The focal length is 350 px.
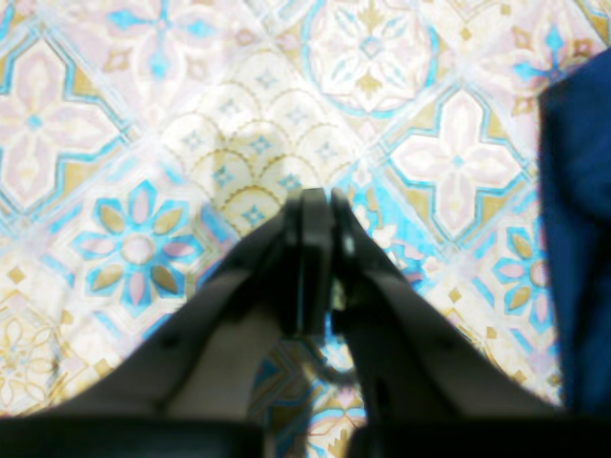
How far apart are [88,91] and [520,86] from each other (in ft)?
0.870

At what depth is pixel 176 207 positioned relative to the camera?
200 millimetres

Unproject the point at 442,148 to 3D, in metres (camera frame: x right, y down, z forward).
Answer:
(0.086, -0.050, 0.215)

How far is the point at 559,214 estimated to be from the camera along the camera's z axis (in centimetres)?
22.1

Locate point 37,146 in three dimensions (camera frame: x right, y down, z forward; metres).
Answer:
(-0.148, -0.046, 0.196)

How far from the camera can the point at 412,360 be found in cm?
6.1

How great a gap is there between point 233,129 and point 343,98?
2.70 inches

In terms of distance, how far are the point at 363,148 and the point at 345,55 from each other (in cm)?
5.9

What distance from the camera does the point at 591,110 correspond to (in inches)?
8.80

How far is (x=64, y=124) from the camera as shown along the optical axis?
19.7 centimetres

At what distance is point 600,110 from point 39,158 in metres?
0.348

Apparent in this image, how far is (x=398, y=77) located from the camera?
0.214m

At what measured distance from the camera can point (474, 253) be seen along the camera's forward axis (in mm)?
214

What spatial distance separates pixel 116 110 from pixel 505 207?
0.242 metres

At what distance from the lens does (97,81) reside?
0.656 feet

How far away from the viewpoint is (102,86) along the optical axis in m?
0.200

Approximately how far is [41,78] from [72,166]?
5.3cm

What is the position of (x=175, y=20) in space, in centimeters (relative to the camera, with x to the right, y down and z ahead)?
(-7.6, -12.2, 20.5)
